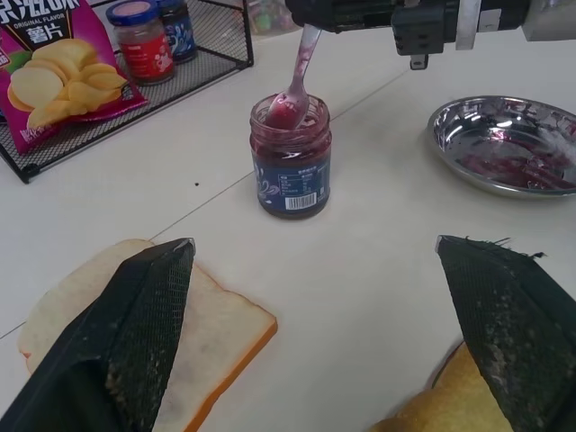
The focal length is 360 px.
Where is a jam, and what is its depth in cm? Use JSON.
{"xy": [291, 159], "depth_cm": 23.6}
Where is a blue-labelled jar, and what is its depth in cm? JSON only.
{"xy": [175, 15], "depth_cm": 44.3}
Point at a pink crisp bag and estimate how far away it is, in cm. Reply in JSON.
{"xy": [60, 76], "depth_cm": 32.3}
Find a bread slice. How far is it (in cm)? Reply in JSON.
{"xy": [227, 328], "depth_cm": 20.7}
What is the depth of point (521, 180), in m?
0.291
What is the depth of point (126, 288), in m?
0.069
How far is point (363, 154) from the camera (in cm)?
33.3
